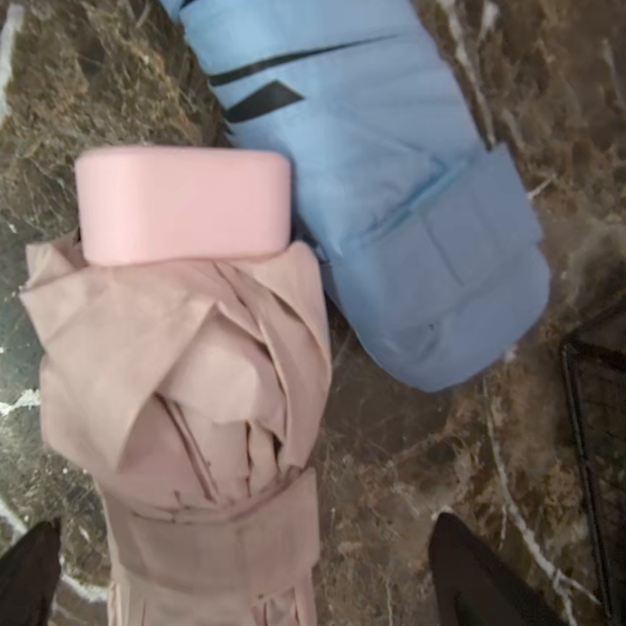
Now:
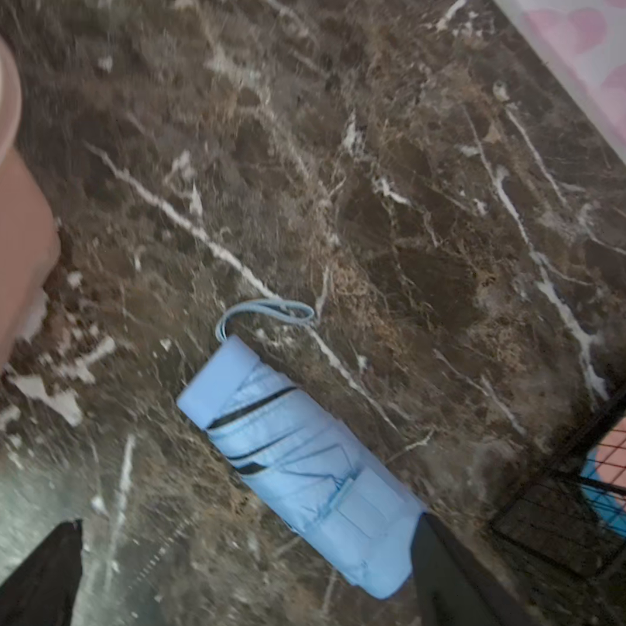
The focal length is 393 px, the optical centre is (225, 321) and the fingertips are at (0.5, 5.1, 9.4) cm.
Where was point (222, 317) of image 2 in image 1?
out of view
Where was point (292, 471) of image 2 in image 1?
[357, 117]
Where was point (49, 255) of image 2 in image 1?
out of view
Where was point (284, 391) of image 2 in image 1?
out of view
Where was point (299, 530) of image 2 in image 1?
[328, 248]
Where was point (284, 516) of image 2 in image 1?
[308, 215]
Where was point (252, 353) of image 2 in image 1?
out of view
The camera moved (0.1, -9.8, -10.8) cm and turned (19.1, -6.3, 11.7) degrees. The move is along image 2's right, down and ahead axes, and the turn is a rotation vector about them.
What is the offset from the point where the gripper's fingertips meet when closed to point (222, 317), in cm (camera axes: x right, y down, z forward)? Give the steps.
Same point in image 1: out of view, so can't triangulate
Estimated depth: about 25.7 cm
Right of the camera = (x - centre x) * depth / focal length = (222 - 225) * 25.7 / 393 = -0.2 cm
Down from the camera = (y - centre y) * depth / focal length = (317 - 321) * 25.7 / 393 = -0.3 cm
From the fingertips = (right, down, depth) - fingertips = (-0.2, -0.3, 25.7) - (0.5, 5.1, 9.4) = (-0.7, -5.4, 16.3) cm
If I closed now, would that point be between the fingertips? no
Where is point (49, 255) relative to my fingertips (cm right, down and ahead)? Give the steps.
Same point in image 1: out of view, so can't triangulate
Estimated depth: about 24.5 cm
Right of the camera: about -11.0 cm
Down from the camera: about -3.8 cm
From the fingertips = (right, down, depth) - fingertips = (-11.0, -3.8, 24.5) - (0.5, 5.1, 9.4) = (-11.5, -8.9, 15.1) cm
If I closed now, would that point be between the fingertips? no
